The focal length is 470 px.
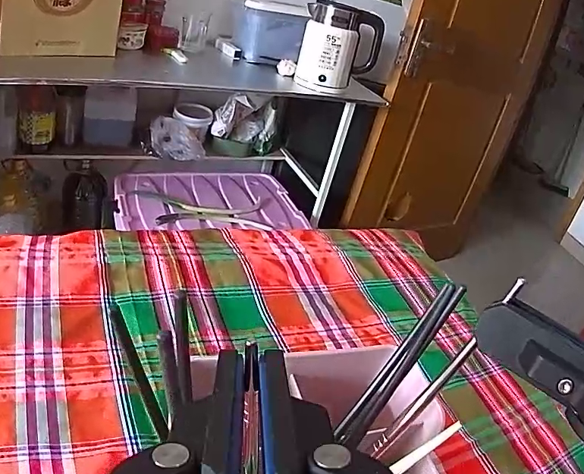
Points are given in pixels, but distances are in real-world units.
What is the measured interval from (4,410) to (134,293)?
7.16 inches

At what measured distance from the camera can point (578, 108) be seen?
3.34 meters

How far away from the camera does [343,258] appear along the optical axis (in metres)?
0.59

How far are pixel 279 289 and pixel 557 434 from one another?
14.06 inches

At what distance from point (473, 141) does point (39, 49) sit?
1487 millimetres

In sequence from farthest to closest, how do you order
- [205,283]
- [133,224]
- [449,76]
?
[449,76] > [133,224] > [205,283]

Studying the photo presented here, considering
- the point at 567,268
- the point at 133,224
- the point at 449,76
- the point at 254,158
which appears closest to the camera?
the point at 133,224

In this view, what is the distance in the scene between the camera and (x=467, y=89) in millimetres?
1460

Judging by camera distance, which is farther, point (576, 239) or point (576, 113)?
point (576, 113)

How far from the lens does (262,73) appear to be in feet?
3.99

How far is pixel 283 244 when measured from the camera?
58.9cm

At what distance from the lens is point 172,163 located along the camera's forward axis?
1.45 metres

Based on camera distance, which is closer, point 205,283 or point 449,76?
point 205,283

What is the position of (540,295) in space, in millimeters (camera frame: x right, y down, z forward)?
(1264, 289, 2114)

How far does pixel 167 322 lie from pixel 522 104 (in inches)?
70.30

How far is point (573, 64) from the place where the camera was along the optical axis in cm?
305.1

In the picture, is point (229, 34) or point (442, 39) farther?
point (229, 34)

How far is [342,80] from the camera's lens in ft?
3.88

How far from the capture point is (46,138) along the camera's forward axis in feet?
4.01

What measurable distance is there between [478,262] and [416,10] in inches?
54.68

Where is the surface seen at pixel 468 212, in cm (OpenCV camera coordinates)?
(78.1, -10.7, 196.0)

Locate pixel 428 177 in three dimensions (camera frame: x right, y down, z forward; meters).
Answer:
(0.498, -0.216, 1.634)

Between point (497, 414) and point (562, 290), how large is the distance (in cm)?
219.0
